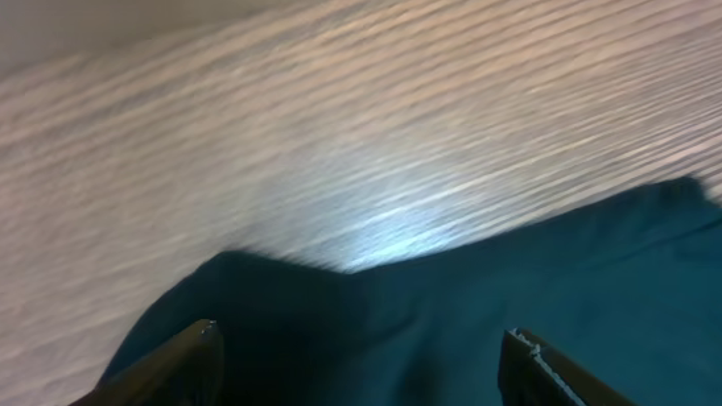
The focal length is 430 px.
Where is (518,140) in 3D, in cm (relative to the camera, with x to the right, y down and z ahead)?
(7.4, -3.0, 20.0)

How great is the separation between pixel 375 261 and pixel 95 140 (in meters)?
0.133

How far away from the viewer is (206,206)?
0.593 ft

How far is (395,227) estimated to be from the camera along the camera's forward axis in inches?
7.21

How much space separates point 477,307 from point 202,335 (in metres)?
0.118

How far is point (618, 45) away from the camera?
0.726ft

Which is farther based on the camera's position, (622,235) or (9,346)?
(622,235)

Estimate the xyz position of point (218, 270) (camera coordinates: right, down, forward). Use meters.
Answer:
(-0.057, 0.027, 0.172)

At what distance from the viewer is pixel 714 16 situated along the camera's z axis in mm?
232

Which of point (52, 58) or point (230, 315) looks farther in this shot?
point (52, 58)

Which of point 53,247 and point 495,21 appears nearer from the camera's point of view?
point 53,247

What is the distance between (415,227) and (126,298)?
0.390ft

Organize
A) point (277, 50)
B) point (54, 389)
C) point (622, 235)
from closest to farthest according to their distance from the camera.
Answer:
point (54, 389)
point (622, 235)
point (277, 50)

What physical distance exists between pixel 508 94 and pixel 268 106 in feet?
0.380

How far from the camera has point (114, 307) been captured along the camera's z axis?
16.6 centimetres

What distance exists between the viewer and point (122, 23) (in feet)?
0.608

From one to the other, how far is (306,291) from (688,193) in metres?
0.181

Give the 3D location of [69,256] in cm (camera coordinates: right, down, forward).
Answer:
(-11.6, 2.1, 17.1)

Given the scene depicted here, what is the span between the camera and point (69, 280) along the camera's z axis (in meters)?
0.168

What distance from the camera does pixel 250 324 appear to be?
16.6 cm

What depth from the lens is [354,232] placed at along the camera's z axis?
18.1 cm

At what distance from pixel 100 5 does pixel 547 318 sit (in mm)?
221

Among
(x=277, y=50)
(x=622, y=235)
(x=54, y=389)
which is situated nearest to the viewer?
(x=54, y=389)
